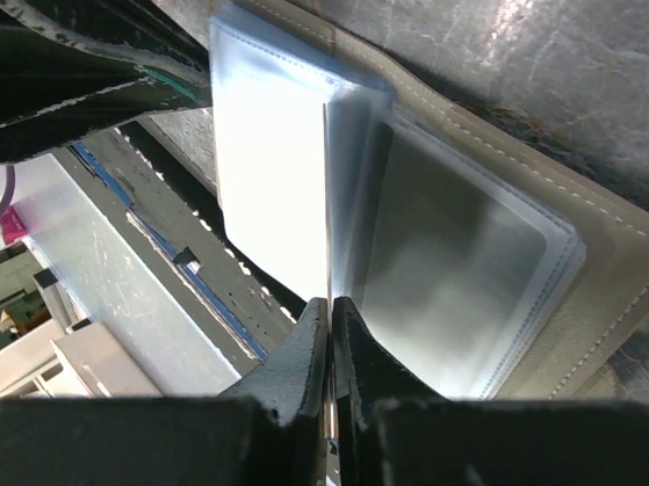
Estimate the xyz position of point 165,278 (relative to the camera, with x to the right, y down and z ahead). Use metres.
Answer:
(-0.111, 0.025, 0.354)

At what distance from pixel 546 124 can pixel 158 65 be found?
0.351 ft

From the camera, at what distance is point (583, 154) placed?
0.106 metres

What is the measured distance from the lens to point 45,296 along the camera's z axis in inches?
31.50

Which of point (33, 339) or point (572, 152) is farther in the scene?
point (33, 339)

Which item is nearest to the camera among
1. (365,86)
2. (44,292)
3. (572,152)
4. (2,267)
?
(572,152)

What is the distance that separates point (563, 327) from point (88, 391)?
0.582 metres

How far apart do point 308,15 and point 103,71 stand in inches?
2.38

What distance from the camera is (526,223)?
0.119 m

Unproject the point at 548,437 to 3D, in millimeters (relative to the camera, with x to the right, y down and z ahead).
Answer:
(14, 12, 31)

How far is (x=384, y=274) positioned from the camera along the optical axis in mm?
163

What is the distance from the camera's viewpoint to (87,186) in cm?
38.1

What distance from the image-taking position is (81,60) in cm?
13.8

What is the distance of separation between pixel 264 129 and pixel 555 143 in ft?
0.284

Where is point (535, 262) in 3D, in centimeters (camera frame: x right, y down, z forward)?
(5.1, 0.5, 12.0)

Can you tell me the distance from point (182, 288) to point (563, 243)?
0.272 metres

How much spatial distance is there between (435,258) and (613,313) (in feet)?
0.156

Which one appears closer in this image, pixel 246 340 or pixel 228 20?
pixel 228 20

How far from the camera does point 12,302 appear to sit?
4683 millimetres

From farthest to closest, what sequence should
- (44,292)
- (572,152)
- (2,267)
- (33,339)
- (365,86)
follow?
(2,267) > (33,339) > (44,292) > (365,86) > (572,152)

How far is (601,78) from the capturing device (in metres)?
0.096

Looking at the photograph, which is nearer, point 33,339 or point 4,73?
point 4,73

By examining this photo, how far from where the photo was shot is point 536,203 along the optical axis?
0.376ft
